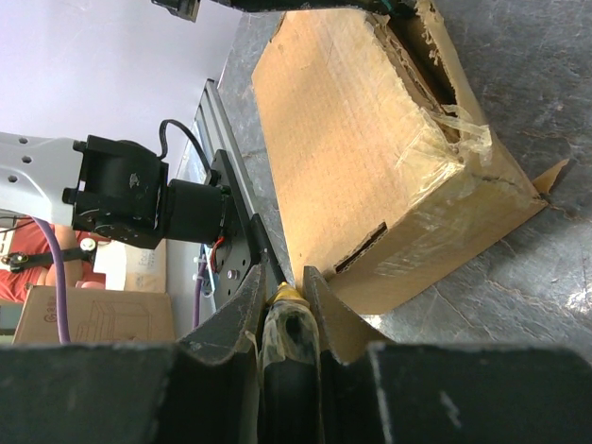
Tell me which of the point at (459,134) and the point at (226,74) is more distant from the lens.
the point at (226,74)
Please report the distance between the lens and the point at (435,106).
4.6 inches
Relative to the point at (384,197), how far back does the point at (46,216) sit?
6.8 inches
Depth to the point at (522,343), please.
5.1 inches
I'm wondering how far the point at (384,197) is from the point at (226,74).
18.1 inches
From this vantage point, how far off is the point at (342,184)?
5.9 inches
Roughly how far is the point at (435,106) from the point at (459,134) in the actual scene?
0.6 inches
